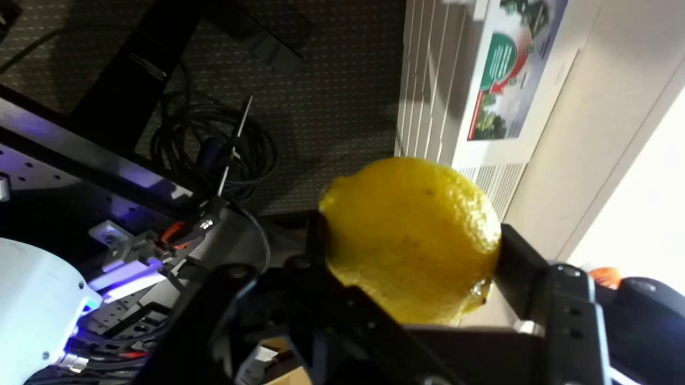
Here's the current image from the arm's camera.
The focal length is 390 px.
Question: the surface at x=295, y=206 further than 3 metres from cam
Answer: nope

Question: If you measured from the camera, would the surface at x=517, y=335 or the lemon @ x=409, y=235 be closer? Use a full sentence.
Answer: Of the surface at x=517, y=335 and the lemon @ x=409, y=235, the camera is closer to the surface at x=517, y=335.

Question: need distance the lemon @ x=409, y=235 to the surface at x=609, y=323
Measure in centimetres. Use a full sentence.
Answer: The distance from the lemon @ x=409, y=235 to the surface at x=609, y=323 is 6.3 centimetres.

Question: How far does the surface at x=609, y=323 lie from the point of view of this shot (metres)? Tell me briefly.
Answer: The surface at x=609, y=323 is at a depth of 0.115 metres.

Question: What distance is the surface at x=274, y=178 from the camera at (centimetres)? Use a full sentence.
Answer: The z-distance from the camera to the surface at x=274, y=178 is 148.6 centimetres.

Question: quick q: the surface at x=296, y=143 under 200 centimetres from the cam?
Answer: yep

